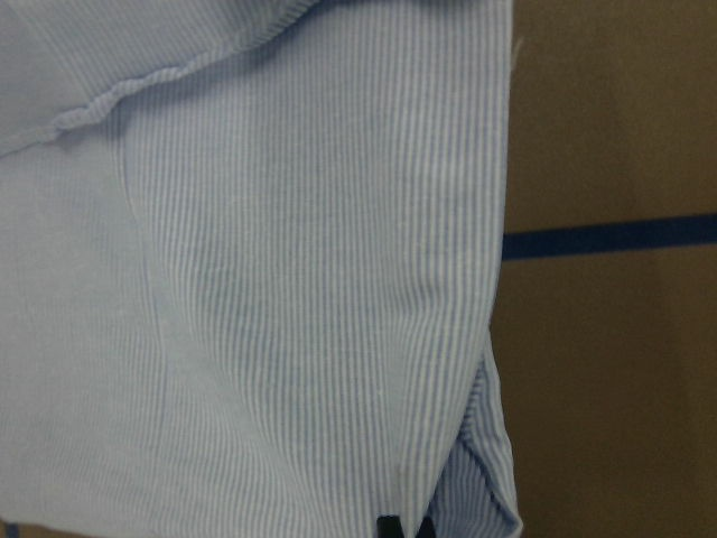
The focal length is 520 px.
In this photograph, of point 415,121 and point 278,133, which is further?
point 278,133

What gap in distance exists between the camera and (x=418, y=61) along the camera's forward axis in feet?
0.567

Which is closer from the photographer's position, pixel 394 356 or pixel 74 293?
pixel 394 356

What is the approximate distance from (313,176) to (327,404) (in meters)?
0.085

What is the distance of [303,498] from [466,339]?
8.7cm

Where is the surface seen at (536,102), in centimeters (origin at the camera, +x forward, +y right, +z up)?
(17.9, 6.1, 5.7)

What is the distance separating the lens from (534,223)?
18.4cm

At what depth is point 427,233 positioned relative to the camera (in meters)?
0.170

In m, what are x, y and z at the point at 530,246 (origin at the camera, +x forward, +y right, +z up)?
(0.185, 0.061, 0.008)

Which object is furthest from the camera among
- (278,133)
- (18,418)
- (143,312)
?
(18,418)

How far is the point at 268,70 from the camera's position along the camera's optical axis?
0.201 meters

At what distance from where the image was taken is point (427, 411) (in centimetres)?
15.9

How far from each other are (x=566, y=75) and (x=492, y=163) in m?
0.042

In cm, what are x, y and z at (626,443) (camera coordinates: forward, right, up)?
(18.2, 9.4, -6.2)

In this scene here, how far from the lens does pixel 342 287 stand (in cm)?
19.2

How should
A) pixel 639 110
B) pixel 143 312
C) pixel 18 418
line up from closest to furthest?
pixel 639 110
pixel 143 312
pixel 18 418

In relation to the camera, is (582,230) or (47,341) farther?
(47,341)

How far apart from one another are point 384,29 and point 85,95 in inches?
5.23

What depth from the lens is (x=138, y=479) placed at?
8.99 inches

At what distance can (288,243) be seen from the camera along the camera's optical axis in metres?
0.202

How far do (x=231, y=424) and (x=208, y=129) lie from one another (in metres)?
0.119

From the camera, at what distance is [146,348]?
23.0 cm
